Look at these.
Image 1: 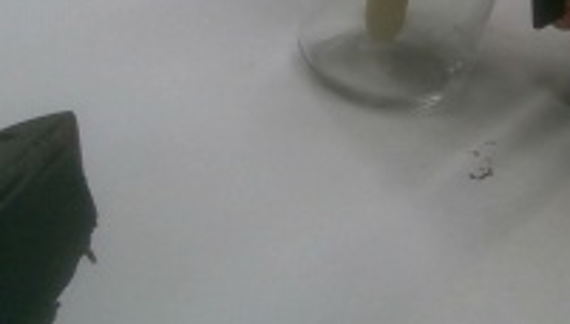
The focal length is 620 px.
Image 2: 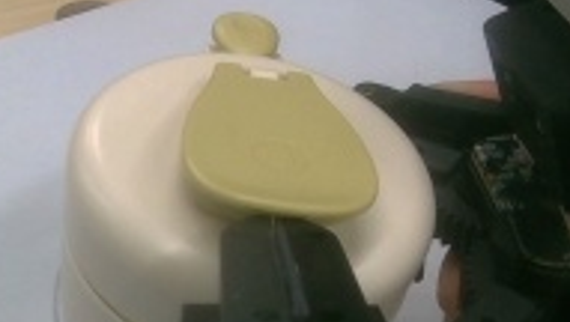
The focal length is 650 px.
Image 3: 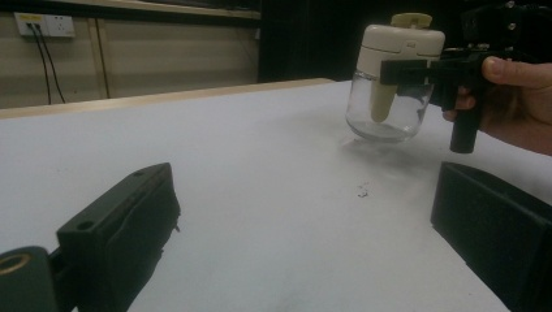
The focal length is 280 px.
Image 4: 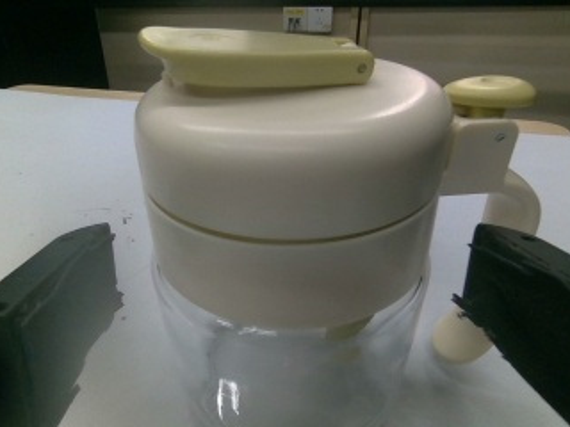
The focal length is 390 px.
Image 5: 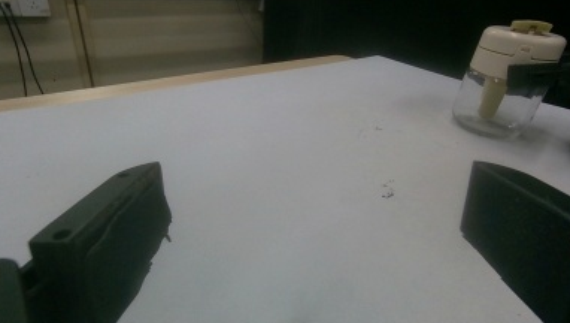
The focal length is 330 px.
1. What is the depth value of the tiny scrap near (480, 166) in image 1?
25.2 centimeters from the camera.
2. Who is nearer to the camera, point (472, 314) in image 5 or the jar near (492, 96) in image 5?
The nearer one is point (472, 314) in image 5.
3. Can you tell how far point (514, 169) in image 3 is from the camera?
Approximately 37.1 centimeters.
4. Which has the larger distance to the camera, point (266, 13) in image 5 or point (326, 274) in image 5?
Point (266, 13) in image 5.
